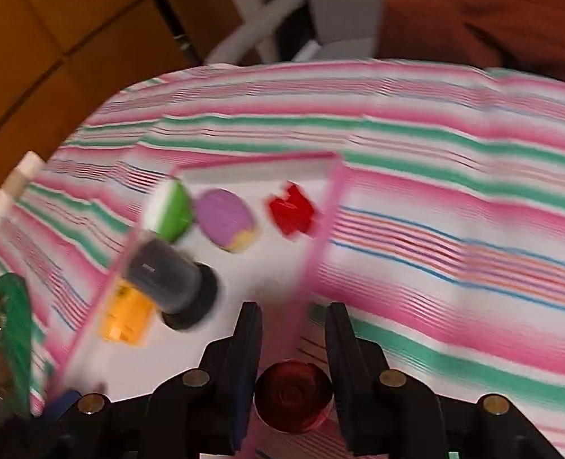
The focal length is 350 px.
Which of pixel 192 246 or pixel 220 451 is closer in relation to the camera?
pixel 220 451

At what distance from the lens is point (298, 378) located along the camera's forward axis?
9.9 cm

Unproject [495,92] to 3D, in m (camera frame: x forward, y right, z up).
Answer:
(0.276, 0.210, 0.134)

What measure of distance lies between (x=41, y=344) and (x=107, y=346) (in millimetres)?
123

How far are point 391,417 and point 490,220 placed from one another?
0.189 m

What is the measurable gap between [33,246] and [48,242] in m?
0.049

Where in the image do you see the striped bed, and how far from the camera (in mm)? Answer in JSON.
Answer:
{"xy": [470, 306], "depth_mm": 185}

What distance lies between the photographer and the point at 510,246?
0.629 feet

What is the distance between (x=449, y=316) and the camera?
0.188 m

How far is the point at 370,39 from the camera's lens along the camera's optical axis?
0.828 meters

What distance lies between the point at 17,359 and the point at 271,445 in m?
0.356

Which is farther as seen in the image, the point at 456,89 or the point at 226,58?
the point at 226,58

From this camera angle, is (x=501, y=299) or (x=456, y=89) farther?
(x=456, y=89)

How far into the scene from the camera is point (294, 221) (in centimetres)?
25.7

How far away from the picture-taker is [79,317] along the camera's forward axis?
1.043ft

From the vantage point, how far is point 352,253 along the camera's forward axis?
238 mm

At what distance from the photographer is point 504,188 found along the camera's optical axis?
0.218m

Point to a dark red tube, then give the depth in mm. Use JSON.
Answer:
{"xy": [293, 396], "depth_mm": 97}

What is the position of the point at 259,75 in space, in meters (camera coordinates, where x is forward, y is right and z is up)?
(0.468, -0.035, 0.223)
